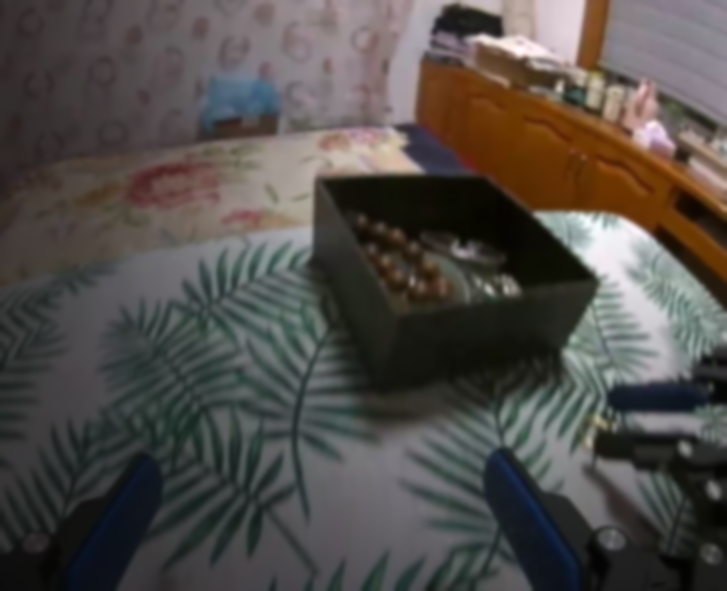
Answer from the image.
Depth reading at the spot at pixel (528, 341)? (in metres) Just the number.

0.21

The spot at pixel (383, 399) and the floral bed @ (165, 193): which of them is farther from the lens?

floral bed @ (165, 193)

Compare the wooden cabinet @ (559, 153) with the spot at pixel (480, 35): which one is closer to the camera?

wooden cabinet @ (559, 153)

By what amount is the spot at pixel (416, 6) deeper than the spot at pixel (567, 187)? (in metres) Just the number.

0.41

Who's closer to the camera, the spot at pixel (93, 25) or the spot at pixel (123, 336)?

spot at pixel (123, 336)

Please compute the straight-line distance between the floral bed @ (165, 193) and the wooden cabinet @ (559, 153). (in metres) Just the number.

1.36

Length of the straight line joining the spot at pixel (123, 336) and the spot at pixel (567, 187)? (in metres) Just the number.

1.56

